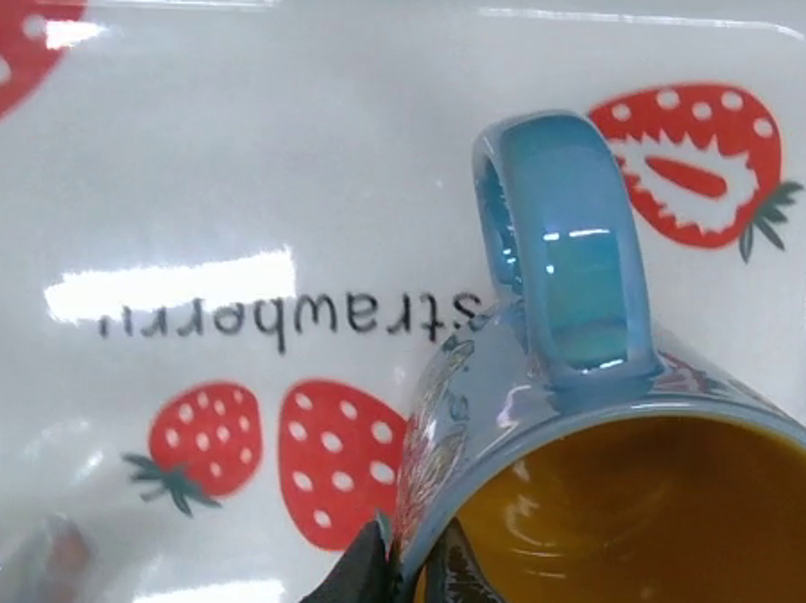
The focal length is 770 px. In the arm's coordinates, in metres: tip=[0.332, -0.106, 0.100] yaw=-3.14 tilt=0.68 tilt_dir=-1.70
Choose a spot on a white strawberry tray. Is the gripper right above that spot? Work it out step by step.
White strawberry tray: pixel (79, 201)
Where the gripper would land: (400, 440)
Offset right in the image ≈ -0.087 m
Offset up in the image ≈ 0.067 m
Image right, in the arm's axes = (cos(yaw), sin(yaw)) = (cos(-3.14), sin(-3.14)) = (-1.000, -0.002)
Image up, in the arm's axes = (-sin(yaw), cos(yaw)) = (0.002, -1.000)
Move = offset right · image right + offset up · image up = -0.087 · (-1.000, -0.002) + 0.067 · (0.002, -1.000) = (0.087, -0.067) m
Target = tip + move = (0.332, -0.106) + (0.087, -0.067) = (0.419, -0.173) m
Length of the move = √(0.087² + (-0.067)²) = 0.110 m
Lined up (within 0.02 m)? 0.110 ≥ 0.02, so no
